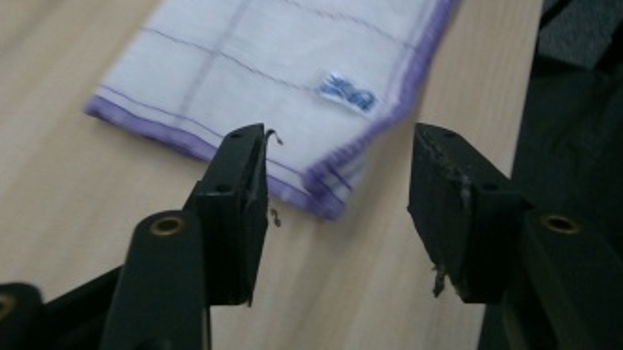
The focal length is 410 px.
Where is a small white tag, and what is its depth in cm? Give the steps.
Position in the image: (337, 88)
Opposite edges: (324, 82), (372, 106)
Size in pixels = √((372 − 324)² + (106 − 82)²) = 54 px
Real size ≈ 2.4 cm
Distance from the camera = focal length × real size / size in pixels = 410 × 2.4 / 54 = 18.2 cm
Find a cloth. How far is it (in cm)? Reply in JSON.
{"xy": [285, 41], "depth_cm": 19.6}
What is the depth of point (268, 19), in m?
0.20
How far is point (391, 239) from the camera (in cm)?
15.7
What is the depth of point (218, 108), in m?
0.17
